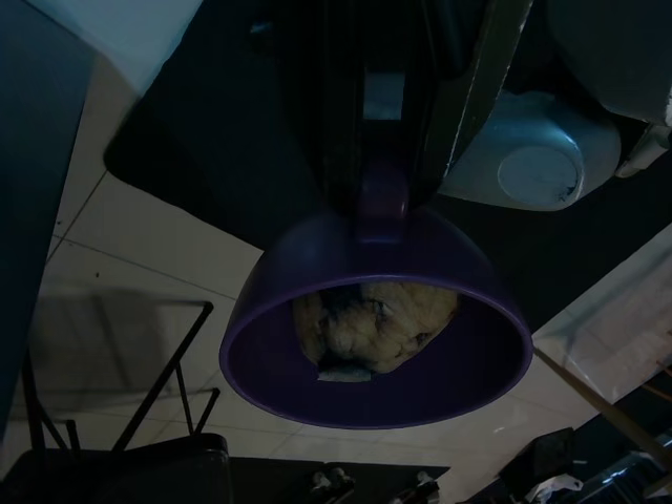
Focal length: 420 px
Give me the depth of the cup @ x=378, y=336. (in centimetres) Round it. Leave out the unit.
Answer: 13
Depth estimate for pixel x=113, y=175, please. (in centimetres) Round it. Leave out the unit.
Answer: 77
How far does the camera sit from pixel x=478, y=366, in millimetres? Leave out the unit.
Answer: 141
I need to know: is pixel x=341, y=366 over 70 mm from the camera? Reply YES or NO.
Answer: YES
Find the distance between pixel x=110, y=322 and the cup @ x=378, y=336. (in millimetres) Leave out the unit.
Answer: 1003
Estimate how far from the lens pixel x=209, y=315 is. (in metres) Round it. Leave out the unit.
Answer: 1.06
